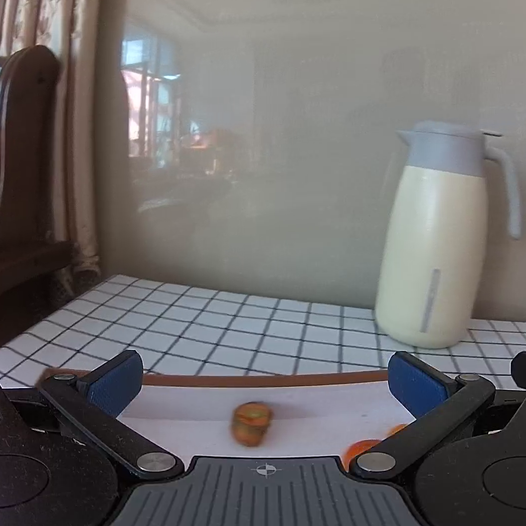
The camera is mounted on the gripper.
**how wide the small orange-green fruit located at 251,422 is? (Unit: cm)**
2.9 centimetres wide.

